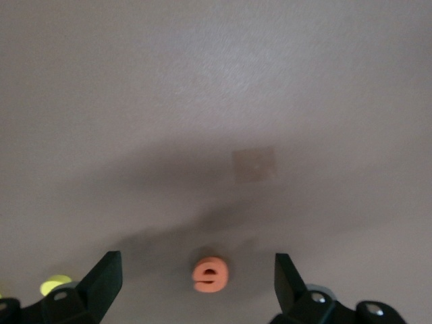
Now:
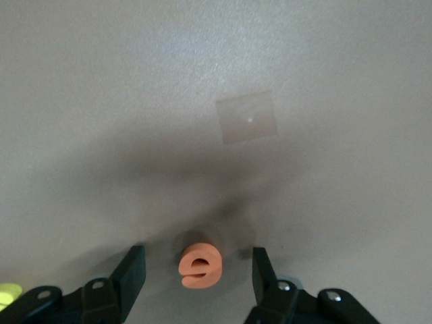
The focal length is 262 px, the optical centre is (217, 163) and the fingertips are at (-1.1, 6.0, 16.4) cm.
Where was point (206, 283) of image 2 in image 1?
[213, 288]
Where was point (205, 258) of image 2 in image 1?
[214, 269]
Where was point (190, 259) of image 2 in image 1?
[202, 269]
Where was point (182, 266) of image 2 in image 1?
[195, 273]
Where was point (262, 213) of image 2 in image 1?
[269, 234]
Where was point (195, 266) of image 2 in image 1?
[206, 274]
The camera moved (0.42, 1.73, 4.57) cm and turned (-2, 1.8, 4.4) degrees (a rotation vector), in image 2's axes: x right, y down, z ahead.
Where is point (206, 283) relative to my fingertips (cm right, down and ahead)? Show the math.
In image 1: (213, 288)
Lens distortion: small
Without the rotation = (213, 288) rotated by (2, -1.8, -4.4) degrees = (214, 277)
Disparity in x = 214 - 206 = 8 px, too small to triangulate
Depth ~ 15.2 cm
Right of the camera = (x - centre x) * depth / focal length = (206 - 217) * 15.2 / 262 = -0.6 cm
Down from the camera = (y - centre y) * depth / focal length = (283 - 163) * 15.2 / 262 = 7.0 cm
From the fingertips = (right, down, depth) - fingertips = (-0.6, 7.0, 15.2) - (-1.1, 6.0, 16.4) = (0.5, 1.0, -1.2) cm
If I closed now, would that point be between the fingertips? yes
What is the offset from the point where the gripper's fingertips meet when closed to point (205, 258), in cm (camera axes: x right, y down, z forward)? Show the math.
In image 1: (214, 269)
Lens distortion: small
Without the rotation = (214, 269) rotated by (2, -1.8, -4.4) degrees = (214, 259)
Disparity in x = 214 - 205 = 9 px, too small to triangulate
Depth ~ 14.9 cm
Right of the camera = (x - centre x) * depth / focal length = (205 - 217) * 14.9 / 262 = -0.7 cm
Down from the camera = (y - centre y) * depth / focal length = (258 - 163) * 14.9 / 262 = 5.4 cm
From the fingertips = (right, down, depth) - fingertips = (-0.7, 5.4, 14.9) - (-1.1, 6.0, 16.4) = (0.4, -0.6, -1.5) cm
If I closed now, would that point be between the fingertips? yes
